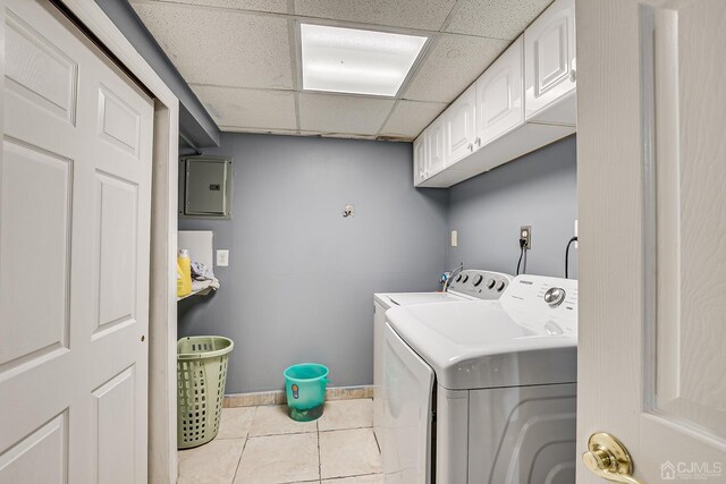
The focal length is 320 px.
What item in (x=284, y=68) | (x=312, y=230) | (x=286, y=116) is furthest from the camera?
(x=312, y=230)

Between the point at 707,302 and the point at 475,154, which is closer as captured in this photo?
the point at 707,302

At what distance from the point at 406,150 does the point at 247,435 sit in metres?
2.46

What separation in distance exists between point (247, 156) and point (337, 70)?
1.14 metres

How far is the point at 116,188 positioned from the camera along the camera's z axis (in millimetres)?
1237

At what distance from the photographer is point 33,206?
34.3 inches

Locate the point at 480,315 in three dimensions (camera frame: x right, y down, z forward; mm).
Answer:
(523, 329, 1421)

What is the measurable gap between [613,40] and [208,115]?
7.50 ft

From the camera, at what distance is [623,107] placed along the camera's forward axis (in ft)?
1.63

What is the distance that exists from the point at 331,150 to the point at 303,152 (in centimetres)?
23

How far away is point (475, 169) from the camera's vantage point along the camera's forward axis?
214 cm

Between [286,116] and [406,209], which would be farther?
[406,209]

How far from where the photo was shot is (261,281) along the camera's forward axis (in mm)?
2543

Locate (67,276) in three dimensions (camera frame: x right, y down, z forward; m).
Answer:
(-0.92, 0.11, 1.00)

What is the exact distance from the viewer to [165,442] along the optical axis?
1.57 m

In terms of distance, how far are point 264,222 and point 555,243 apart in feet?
6.56

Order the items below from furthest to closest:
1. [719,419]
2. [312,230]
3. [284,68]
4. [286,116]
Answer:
[312,230], [286,116], [284,68], [719,419]

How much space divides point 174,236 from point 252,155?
1130 mm

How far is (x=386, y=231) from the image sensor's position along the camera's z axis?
2729 mm

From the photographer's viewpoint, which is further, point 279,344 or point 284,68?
point 279,344

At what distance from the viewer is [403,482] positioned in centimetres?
117

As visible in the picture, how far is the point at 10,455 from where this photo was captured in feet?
2.63

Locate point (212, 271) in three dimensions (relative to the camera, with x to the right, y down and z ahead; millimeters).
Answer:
(-1169, 229, 2479)
